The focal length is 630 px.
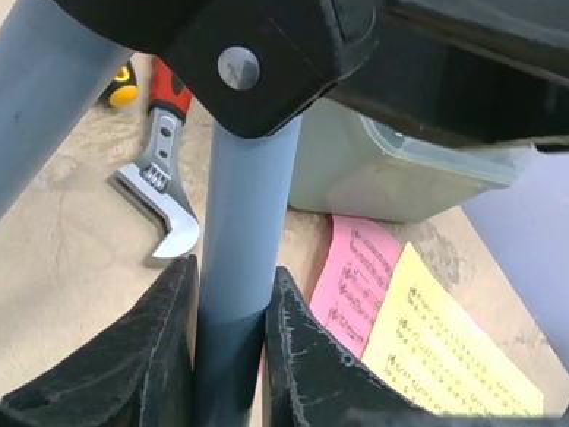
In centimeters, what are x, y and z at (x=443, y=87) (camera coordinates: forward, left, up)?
(16.7, -4.2, 3.4)

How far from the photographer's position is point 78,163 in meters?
0.39

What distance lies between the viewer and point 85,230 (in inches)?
14.51

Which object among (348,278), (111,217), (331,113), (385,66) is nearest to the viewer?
(385,66)

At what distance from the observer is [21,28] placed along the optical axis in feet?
0.29

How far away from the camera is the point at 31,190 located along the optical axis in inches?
14.02

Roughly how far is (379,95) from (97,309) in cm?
24.5

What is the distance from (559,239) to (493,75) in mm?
607

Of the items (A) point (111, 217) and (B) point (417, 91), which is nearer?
(B) point (417, 91)

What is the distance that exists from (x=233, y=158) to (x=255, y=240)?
0.052 feet

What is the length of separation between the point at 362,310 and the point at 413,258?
0.351ft

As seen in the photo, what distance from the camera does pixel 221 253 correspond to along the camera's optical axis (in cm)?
10.5

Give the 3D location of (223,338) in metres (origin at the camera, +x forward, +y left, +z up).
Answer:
(0.111, 0.011, -0.021)

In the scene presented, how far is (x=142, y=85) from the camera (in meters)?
0.46

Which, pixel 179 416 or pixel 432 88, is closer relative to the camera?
pixel 179 416

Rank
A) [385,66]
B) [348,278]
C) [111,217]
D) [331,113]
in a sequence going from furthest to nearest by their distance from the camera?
1. [348,278]
2. [331,113]
3. [111,217]
4. [385,66]

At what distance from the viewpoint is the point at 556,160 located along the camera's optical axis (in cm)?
70.9

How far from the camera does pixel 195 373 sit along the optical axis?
11.2 cm

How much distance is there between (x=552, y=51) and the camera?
0.342 ft

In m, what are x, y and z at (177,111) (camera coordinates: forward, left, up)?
(0.456, 0.078, 0.074)

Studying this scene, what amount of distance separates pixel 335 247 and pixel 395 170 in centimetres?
8.2

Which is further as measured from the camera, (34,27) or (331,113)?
(331,113)

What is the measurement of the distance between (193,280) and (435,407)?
16.83 inches
